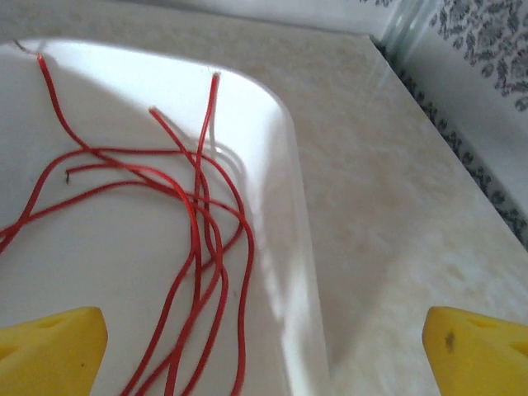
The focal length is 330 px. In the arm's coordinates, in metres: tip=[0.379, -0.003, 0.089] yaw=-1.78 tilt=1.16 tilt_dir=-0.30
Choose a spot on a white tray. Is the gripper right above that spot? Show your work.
White tray: at (110, 253)
Going straight down, the gripper lands at: (233, 379)
Error right in the image ~ -0.070 m
Error up in the image ~ 0.059 m
Image right, in the arm's axes = (cos(yaw), sin(yaw)) = (cos(-1.78), sin(-1.78)) = (-0.208, -0.978)
Image up, in the arm's axes = (-sin(yaw), cos(yaw)) = (0.978, -0.208)
Move = error right * image right + error up * image up = -0.070 * (-0.208, -0.978) + 0.059 * (0.978, -0.208) = (0.072, 0.056) m
New position = tip + move = (0.379, -0.003) + (0.072, 0.056) = (0.451, 0.053) m
Distance to move = sqrt(0.072**2 + 0.056**2) = 0.091 m
Lined up (within 0.02 m)? 0.091 >= 0.02, so no
